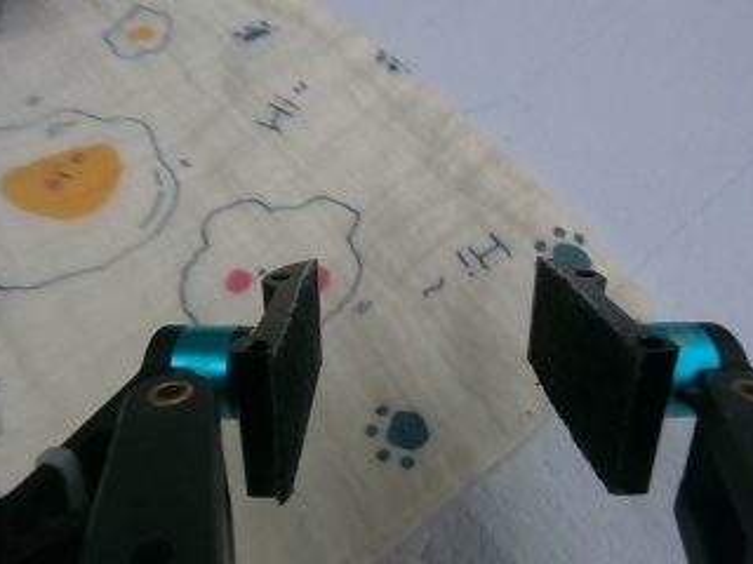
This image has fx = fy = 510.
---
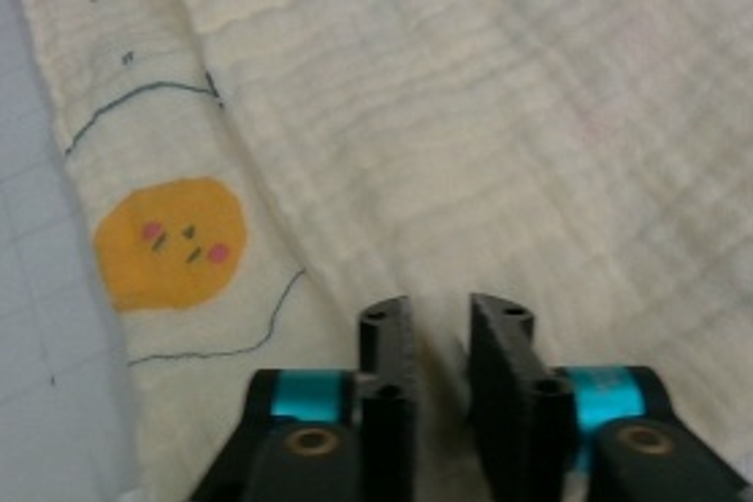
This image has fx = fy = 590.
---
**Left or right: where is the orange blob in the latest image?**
Left

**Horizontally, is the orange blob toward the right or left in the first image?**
Left

